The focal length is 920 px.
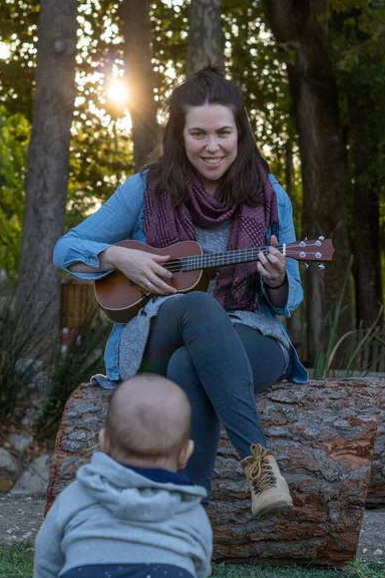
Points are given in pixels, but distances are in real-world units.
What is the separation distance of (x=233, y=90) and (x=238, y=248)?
0.74 meters

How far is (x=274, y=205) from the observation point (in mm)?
4204

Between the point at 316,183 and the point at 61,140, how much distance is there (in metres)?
6.08

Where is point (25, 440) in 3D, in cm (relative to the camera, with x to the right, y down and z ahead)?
(-125, 113, 690)

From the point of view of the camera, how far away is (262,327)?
392 cm

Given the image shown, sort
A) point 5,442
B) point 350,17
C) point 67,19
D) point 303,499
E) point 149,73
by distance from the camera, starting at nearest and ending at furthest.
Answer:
point 303,499, point 5,442, point 67,19, point 149,73, point 350,17

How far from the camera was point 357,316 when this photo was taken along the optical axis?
60.9 feet

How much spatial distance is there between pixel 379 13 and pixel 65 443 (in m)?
9.97

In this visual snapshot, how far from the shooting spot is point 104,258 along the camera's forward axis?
13.5 ft

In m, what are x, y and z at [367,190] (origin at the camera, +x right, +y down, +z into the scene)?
(3.37, -1.90, 17.71)

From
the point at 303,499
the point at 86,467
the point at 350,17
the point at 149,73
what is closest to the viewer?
the point at 86,467

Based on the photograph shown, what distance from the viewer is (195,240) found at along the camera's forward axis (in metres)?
4.10

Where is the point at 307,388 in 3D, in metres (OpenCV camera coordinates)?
(0.52, 0.46, 4.20)

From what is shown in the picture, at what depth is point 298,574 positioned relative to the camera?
3937 mm

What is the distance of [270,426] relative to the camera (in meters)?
4.05

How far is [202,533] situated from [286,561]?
189cm

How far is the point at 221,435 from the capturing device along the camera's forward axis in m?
4.06

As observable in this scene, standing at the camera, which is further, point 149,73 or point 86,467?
point 149,73

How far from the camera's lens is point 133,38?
10.6 metres

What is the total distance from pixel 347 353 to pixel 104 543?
516 centimetres

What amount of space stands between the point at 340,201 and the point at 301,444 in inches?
399

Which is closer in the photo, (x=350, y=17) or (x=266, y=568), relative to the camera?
(x=266, y=568)

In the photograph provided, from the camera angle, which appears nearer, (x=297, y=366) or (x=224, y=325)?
(x=224, y=325)
